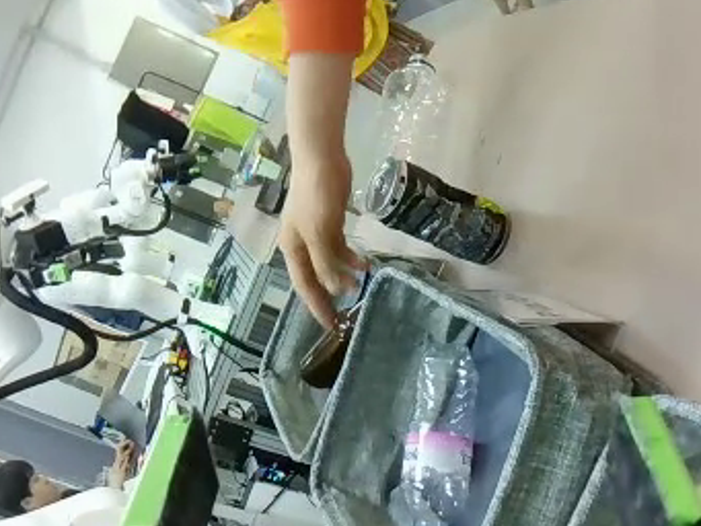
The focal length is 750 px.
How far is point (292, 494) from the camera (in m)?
2.586
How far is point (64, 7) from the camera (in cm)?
513.9
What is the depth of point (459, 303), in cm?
49.6
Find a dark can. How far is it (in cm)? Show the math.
Position in the image: (410, 198)
Edges: (425, 239), (451, 185)
Size in pixels = sqrt((451 - 425)**2 + (239 - 185)**2) = 60 px
True size ~ 5.3 cm
Distance from the camera = focal length * true size / size in pixels = 750 * 5.3 / 60 = 66.2 cm
